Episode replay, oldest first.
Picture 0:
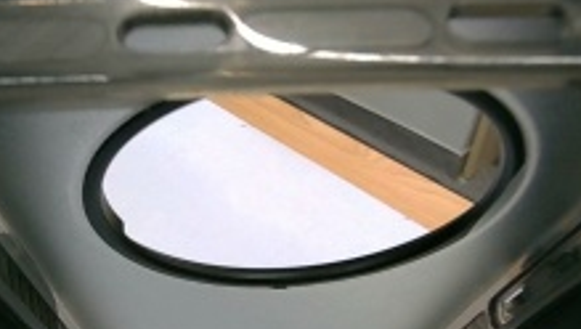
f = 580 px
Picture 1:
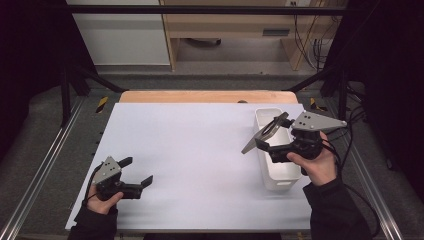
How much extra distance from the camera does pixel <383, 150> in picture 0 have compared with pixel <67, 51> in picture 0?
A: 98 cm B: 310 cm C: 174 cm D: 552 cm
C
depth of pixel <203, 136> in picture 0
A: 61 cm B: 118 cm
A
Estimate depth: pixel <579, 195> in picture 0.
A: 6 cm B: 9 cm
A
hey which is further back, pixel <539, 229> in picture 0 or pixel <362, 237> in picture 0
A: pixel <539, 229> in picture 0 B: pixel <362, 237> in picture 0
B
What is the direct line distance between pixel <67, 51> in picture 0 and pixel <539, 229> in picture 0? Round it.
6 cm
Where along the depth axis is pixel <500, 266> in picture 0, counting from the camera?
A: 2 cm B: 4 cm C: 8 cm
C
